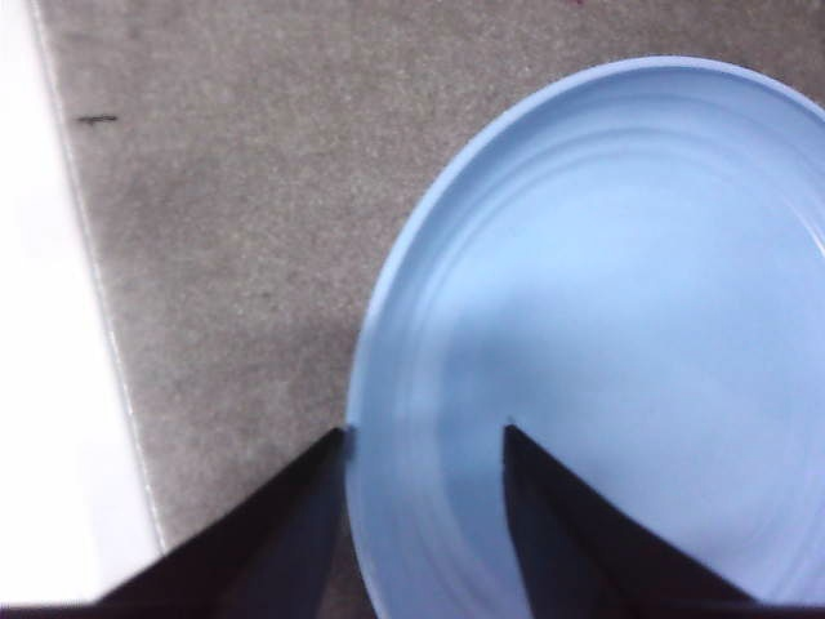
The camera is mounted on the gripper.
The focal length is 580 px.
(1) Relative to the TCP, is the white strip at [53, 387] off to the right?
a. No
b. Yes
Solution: a. No
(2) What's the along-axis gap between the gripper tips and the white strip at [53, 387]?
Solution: 0.6 in
